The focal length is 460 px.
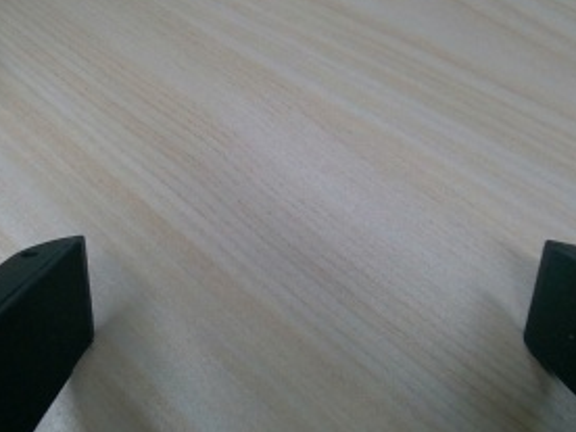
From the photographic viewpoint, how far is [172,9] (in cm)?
14.3

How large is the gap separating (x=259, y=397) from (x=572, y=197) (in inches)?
3.63

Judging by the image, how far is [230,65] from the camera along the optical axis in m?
0.133

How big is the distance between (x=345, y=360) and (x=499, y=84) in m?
0.093

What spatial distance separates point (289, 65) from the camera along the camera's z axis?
0.439ft

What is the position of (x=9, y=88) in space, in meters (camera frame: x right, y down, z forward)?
(-0.079, -0.036, 0.124)

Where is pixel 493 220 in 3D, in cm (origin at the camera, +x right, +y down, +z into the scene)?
(5.0, 0.1, 11.4)

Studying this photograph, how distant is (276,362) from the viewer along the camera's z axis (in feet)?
0.311

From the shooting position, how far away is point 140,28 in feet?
0.453

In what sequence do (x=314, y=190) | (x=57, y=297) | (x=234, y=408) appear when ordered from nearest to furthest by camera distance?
(x=57, y=297), (x=234, y=408), (x=314, y=190)

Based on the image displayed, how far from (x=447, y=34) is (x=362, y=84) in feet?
0.118

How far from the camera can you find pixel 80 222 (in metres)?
0.106

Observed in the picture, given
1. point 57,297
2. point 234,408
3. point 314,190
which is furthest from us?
point 314,190

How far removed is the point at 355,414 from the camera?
0.091 metres

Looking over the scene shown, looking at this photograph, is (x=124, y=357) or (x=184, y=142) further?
(x=184, y=142)

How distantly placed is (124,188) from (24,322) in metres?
0.054

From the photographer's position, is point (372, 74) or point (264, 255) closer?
point (264, 255)

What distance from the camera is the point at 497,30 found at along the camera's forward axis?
0.146m

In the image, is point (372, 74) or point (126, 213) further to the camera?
point (372, 74)

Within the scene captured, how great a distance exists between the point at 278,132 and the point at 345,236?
0.034 m

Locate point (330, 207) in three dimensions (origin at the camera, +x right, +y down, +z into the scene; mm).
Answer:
(10, -2, 112)

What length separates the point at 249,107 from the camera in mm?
126
